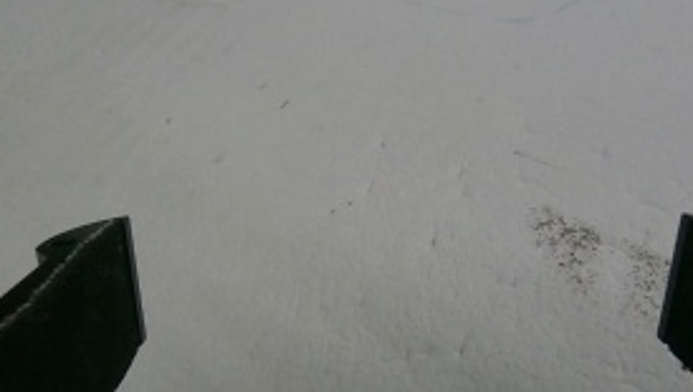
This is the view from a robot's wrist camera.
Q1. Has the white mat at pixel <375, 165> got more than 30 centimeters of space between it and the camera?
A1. No.

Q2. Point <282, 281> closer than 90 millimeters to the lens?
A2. No.

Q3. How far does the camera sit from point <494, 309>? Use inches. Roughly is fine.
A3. 6 inches.

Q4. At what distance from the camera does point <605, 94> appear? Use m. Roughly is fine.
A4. 0.19 meters.

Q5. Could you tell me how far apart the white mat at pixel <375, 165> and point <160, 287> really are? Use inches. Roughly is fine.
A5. 3 inches.

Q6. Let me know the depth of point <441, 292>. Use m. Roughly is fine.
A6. 0.15 meters.

